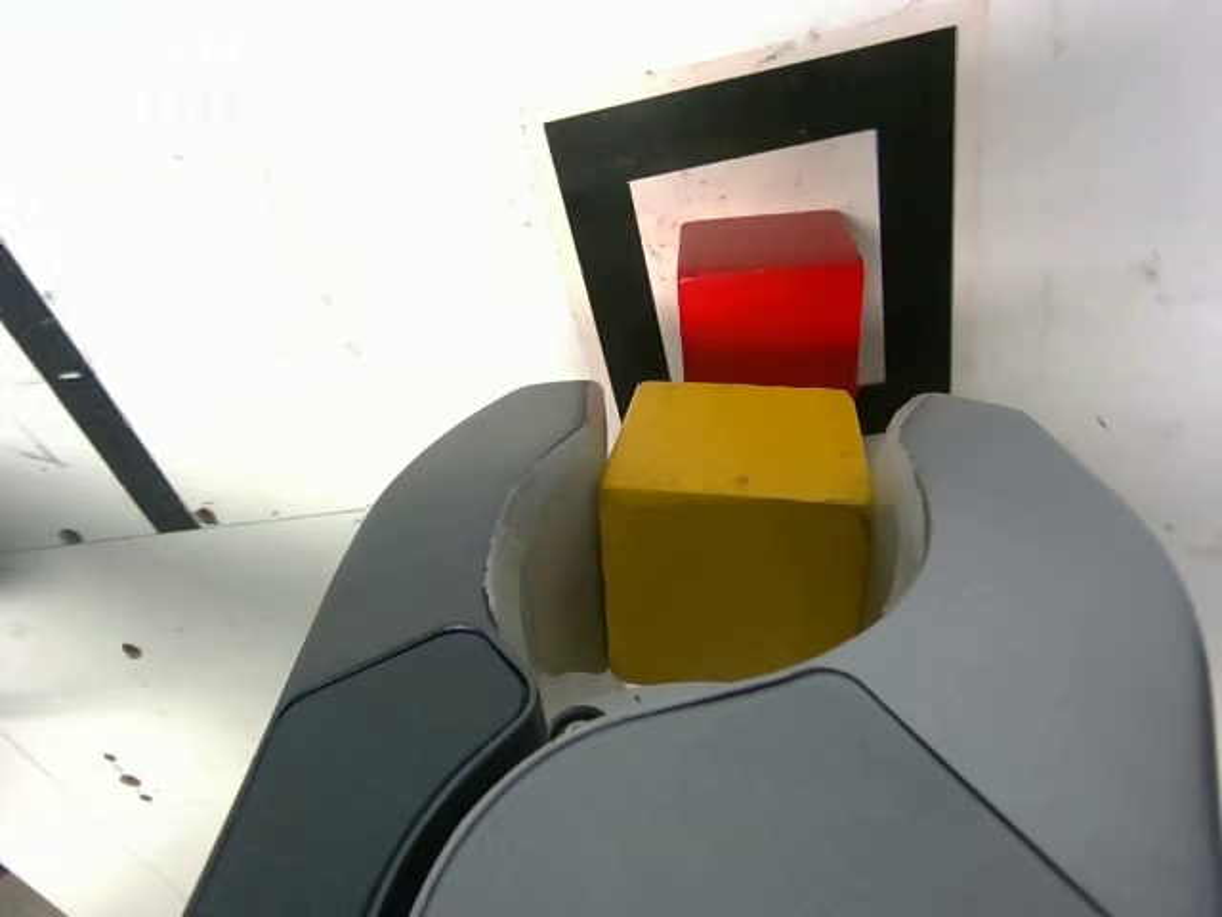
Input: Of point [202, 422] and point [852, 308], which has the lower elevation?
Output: Point [202, 422].
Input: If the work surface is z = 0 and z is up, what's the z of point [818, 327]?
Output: 4.1cm.
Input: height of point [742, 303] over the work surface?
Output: 4.0cm.
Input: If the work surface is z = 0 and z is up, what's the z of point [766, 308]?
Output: 4.0cm.
